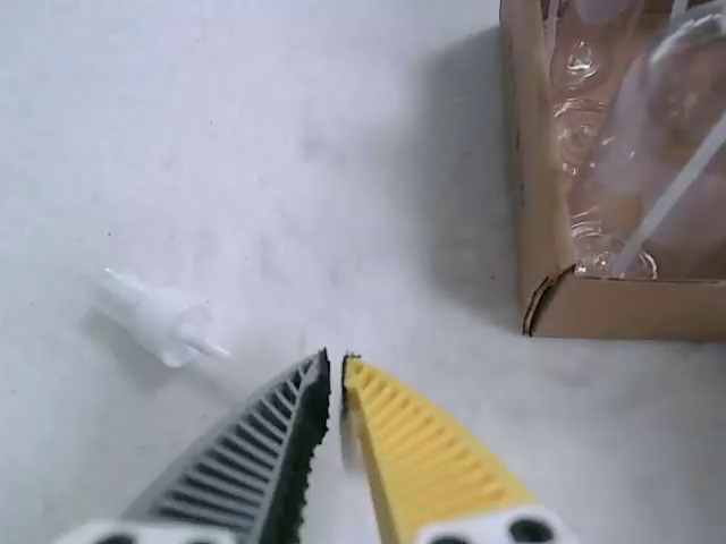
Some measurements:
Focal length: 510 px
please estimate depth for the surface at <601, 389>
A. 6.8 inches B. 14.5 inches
A
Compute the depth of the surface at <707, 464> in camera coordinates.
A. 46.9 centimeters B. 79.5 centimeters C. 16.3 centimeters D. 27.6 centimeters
C
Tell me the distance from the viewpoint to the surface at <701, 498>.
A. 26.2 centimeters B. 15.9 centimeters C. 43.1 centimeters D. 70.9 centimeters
B
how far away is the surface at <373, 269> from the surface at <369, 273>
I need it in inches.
0.1 inches
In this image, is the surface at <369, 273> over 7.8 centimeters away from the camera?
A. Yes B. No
A
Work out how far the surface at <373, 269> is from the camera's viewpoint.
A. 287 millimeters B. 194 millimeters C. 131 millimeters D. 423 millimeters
B
